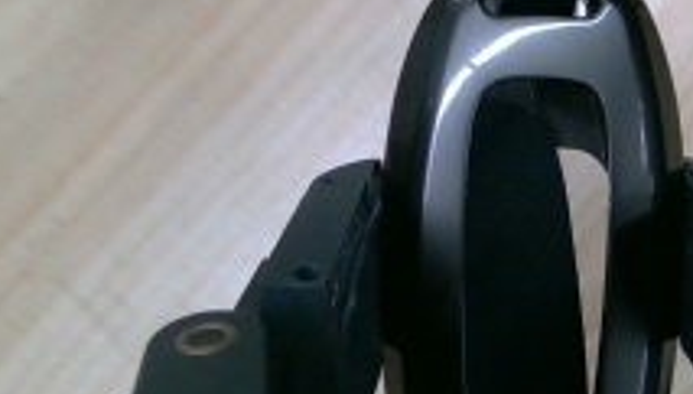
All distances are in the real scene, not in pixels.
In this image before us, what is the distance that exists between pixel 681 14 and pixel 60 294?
19.6 centimetres

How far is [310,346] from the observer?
7.6cm

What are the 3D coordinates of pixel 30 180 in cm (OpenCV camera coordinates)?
(-9.2, -0.5, 22.4)

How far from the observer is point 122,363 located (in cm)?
21.4

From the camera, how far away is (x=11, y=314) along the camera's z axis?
0.728ft

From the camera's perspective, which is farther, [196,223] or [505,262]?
[196,223]

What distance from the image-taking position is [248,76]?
8.40 inches

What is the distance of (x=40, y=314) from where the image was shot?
22.0 centimetres

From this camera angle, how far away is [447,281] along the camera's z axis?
0.314 ft

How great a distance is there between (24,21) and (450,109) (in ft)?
0.587

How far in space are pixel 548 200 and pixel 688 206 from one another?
0.019 m

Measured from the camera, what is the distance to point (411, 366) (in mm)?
98

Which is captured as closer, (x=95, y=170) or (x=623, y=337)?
(x=623, y=337)

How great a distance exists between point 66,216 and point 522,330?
0.164 metres

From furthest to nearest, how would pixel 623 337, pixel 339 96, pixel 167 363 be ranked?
pixel 339 96
pixel 623 337
pixel 167 363

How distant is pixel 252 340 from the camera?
72 mm

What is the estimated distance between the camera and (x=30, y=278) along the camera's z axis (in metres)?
0.222

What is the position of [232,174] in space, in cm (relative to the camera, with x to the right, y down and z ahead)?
(-3.2, -0.7, 21.2)

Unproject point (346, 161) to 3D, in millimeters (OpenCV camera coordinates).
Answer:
(1, -10, 205)

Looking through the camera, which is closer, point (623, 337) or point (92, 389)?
point (623, 337)

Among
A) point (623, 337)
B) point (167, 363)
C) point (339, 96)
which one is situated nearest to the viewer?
point (167, 363)

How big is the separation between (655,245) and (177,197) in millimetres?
153
